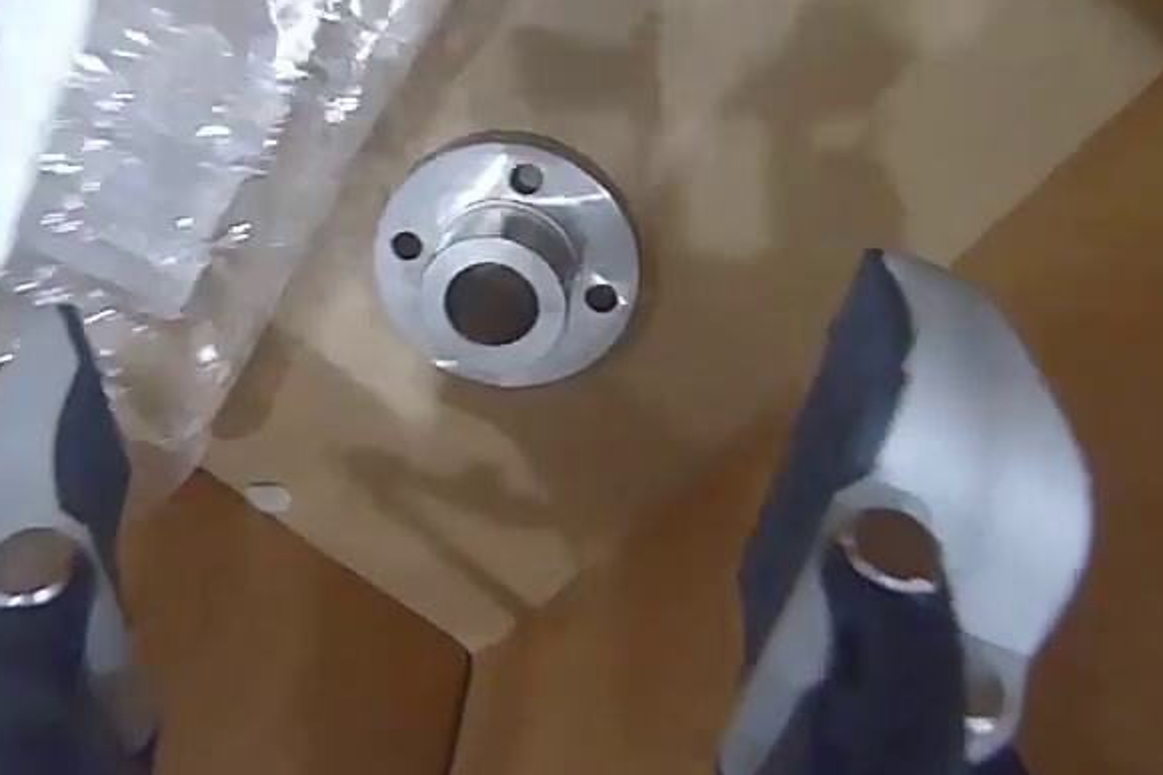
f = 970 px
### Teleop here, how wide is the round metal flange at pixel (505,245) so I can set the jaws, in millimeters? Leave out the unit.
55

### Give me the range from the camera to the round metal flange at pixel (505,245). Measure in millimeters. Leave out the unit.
191

